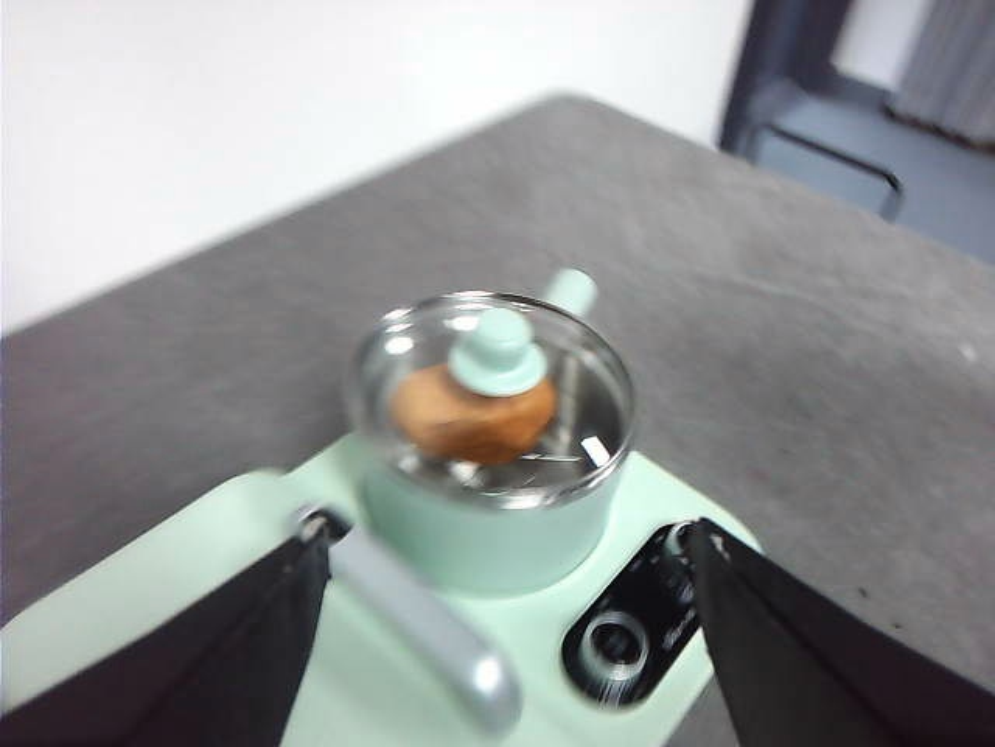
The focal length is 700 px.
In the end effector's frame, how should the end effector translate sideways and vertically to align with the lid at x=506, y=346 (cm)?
0.3 cm to the left; 4.0 cm down.

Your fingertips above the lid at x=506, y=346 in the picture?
No.

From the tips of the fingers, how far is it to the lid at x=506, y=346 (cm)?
About 23.6 cm.

